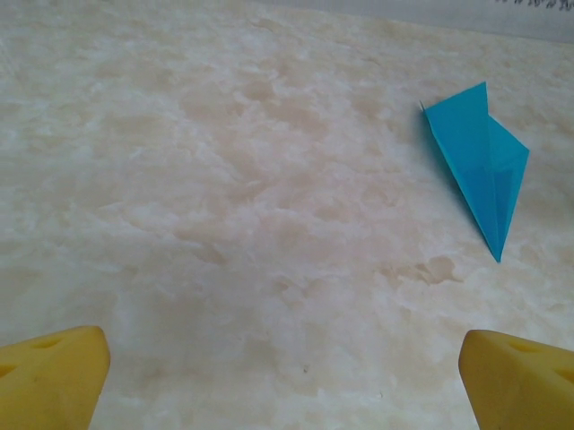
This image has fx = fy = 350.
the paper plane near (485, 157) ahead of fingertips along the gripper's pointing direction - 290 mm
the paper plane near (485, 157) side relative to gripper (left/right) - Right
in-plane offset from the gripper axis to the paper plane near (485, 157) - Right by 211 mm / down by 32 mm
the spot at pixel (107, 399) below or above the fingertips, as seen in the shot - Below
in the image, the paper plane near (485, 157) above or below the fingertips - Above
